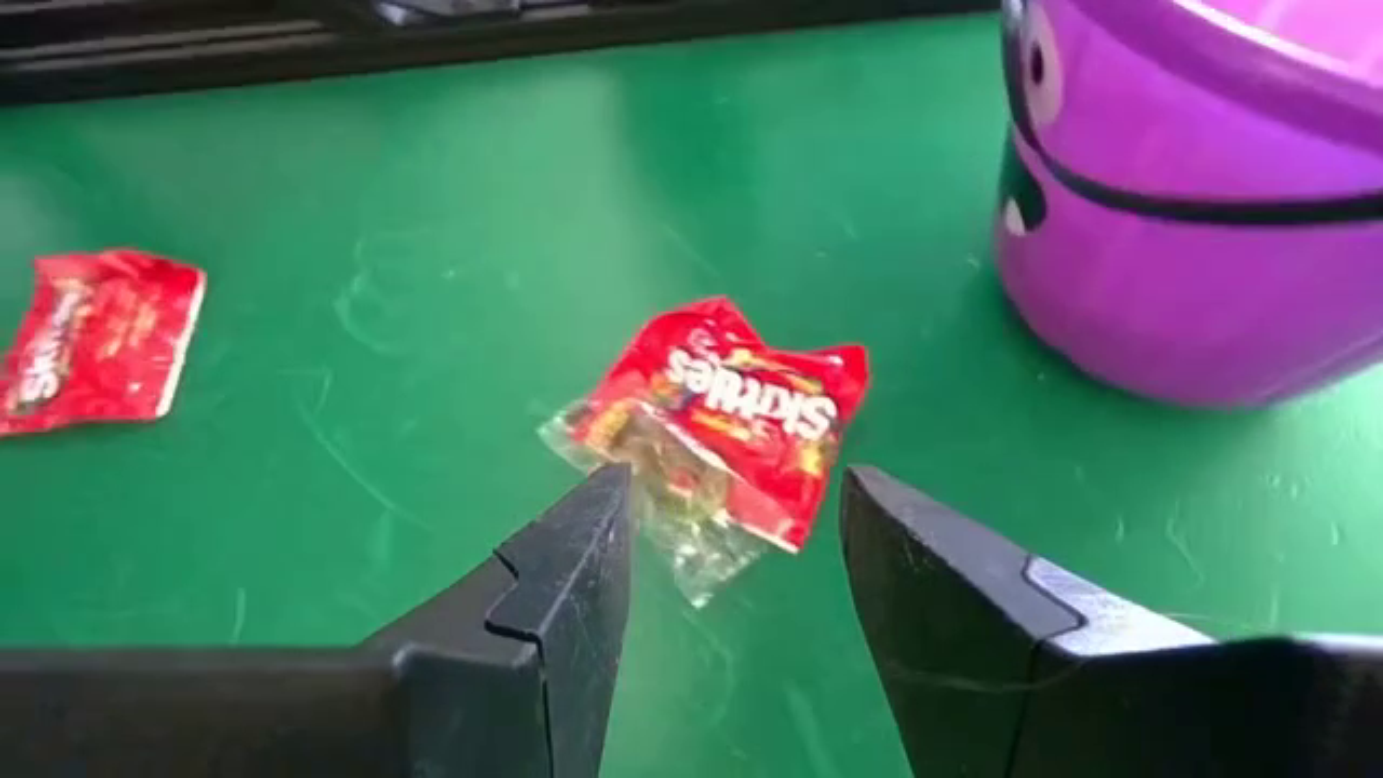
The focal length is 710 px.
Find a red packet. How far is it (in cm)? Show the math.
Position in the image: (724, 411)
Edge pixels: (643, 327), (816, 520)
Size in the image = sqrt((816 - 643)^2 + (520 - 327)^2) = 259 px
True size ≈ 8.7 cm
Depth = focal length * true size / size in the image = 710 * 8.7 / 259 = 23.8 cm
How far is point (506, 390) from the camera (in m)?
0.25
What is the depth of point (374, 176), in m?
0.32
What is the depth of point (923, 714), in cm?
8.0
